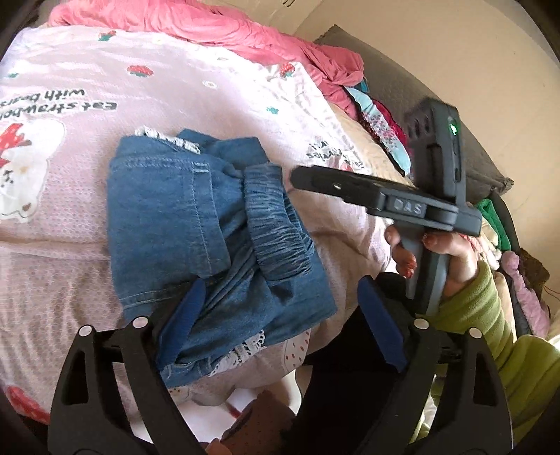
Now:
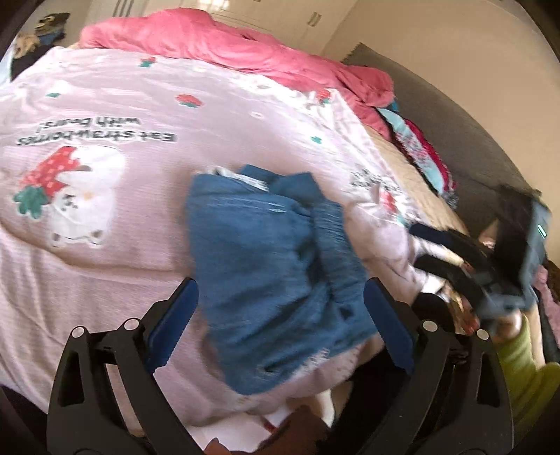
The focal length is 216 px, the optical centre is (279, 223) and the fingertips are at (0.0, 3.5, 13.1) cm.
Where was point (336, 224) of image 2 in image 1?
[272, 187]
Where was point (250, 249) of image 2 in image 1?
[165, 214]
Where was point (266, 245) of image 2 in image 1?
[184, 210]
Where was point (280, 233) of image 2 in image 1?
[201, 196]
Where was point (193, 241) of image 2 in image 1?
[109, 207]
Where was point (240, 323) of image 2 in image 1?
[146, 301]
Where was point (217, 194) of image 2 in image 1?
[137, 154]
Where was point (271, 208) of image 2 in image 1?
[194, 168]
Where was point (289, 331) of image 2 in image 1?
[201, 314]
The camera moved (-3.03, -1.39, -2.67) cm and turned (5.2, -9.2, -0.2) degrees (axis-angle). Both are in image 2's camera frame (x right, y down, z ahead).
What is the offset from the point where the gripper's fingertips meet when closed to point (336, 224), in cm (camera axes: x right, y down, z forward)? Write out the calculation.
Match in image 1: (272, 187)
Lens distortion: small
Without the rotation = (272, 187) rotated by (-5.2, 9.2, 0.2) degrees = (307, 207)
Parallax in x = 307 - 336 = -29 px
Pixels from centre = 307 - 279 = 28 px
Depth = (focal length × move right - pixels from centre × move ahead) / parallax = (216 × (-3.03) - 28 × (-2.67)) / (-29) = (-654.48 - (-74.76)) / (-29) = -579.72 / (-29) = 20.0 cm
Right of the camera = (x - centre x) × depth / focal length = (336 - 279) × 20.0 / 216 = 5.3 cm
Down from the camera = (y - centre y) × depth / focal length = (224 - 223) × 20.0 / 216 = 0.1 cm
Offset = (right, down, depth) - fingertips = (5.3, 0.1, 20.0) - (0.0, 3.5, 13.1) = (5.3, -3.4, 6.9) cm
Would closing now pinch that exact spot? no
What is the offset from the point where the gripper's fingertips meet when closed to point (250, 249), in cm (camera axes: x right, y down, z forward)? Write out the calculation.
Match in image 1: (165, 214)
Lens distortion: too large to triangulate
Depth by eye ≈ 15.9 cm
Right of the camera = (x - centre x) × depth / focal length = (250 - 279) × 15.9 / 216 = -2.1 cm
Down from the camera = (y - centre y) × depth / focal length = (249 - 223) × 15.9 / 216 = 1.9 cm
Offset = (right, down, depth) - fingertips = (-2.1, 1.9, 15.9) - (0.0, 3.5, 13.1) = (-2.1, -1.6, 2.8) cm
Would closing now pinch that exact spot? no
